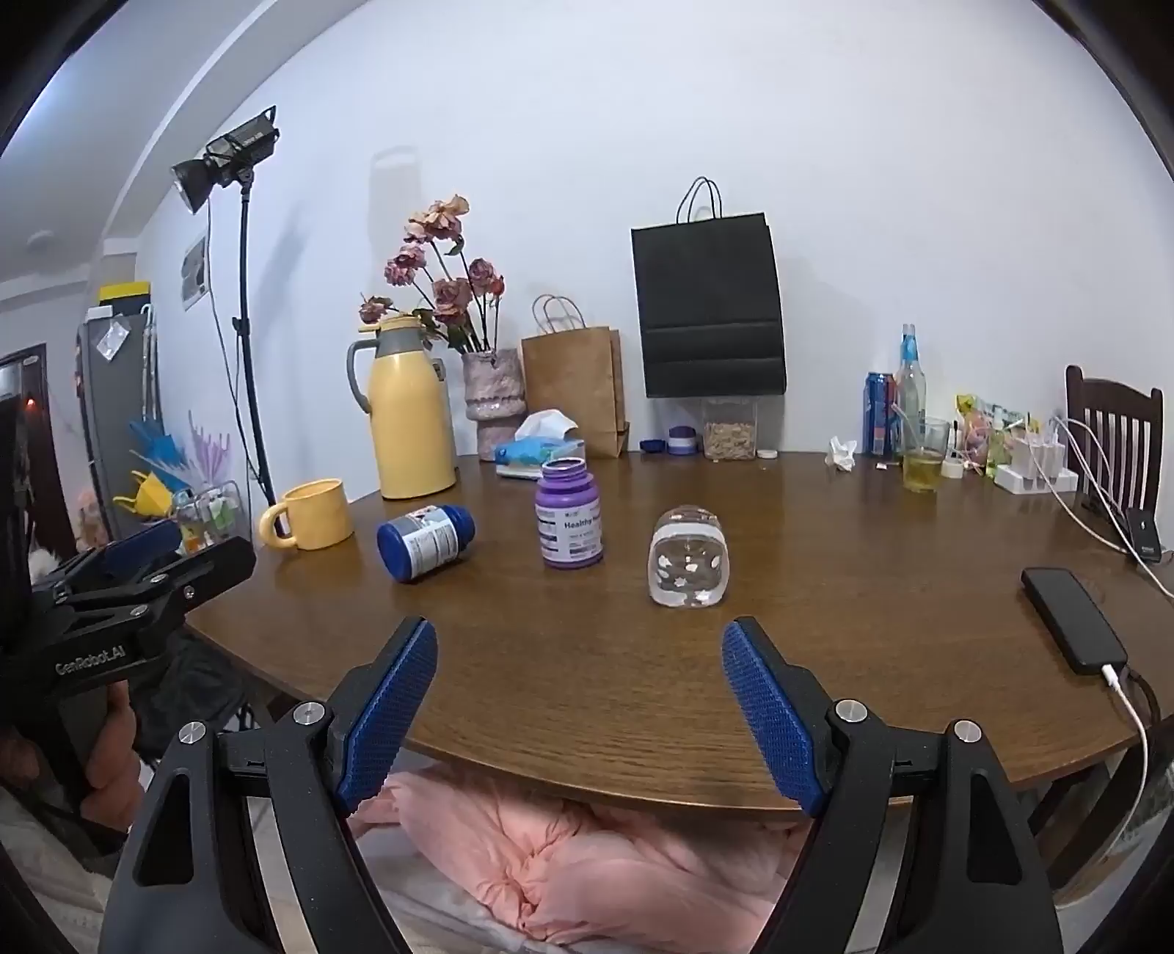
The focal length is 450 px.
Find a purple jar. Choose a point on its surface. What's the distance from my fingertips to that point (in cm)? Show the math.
Where the fingertips would meet: pixel (584, 622), depth ≈ 12.9 cm
Purple jar: pixel (569, 494), depth ≈ 41.8 cm
Ahead = object depth − fingertip depth = 41.8 − 12.9 = 28.9 cm
Right of the fingertips ≈ -1.2 cm
Down from the fingertips ≈ -3.9 cm
Distance = √(ahead² + right² + down²) = √(28.9² + (-1.2)² + (-3.9)²) = 29.2 cm
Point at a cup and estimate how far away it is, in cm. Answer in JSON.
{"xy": [315, 508], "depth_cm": 52.6}
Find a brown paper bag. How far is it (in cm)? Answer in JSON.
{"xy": [572, 369], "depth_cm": 89.2}
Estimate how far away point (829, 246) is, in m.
0.68
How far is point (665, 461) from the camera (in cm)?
82.4
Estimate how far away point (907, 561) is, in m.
0.36
